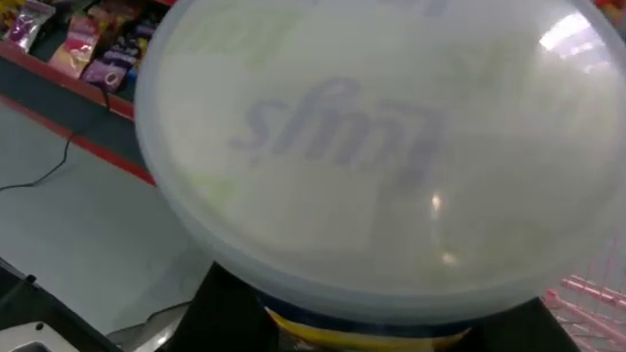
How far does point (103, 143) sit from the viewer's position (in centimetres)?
132.4

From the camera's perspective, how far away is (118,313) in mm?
1161

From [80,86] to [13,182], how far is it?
0.77 meters

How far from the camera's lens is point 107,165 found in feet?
4.54

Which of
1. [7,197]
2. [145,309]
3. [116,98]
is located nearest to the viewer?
[116,98]

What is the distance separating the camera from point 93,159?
1.40 meters

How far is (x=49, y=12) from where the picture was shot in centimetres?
100.9

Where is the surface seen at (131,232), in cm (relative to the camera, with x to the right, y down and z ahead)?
(-61.4, 19.1, 127.2)

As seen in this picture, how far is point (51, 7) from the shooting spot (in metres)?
1.02

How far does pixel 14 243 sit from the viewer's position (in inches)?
51.50

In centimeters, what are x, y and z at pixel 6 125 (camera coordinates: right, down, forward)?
(-123.5, -20.3, 153.4)

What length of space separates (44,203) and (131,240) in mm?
395

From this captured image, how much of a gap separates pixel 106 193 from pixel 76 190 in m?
0.12

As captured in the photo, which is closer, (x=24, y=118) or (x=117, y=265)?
(x=117, y=265)

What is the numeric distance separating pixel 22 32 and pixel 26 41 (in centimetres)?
3.5

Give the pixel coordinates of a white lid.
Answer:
(390, 142)

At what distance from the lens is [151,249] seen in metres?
1.24

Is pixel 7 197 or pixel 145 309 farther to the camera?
pixel 7 197
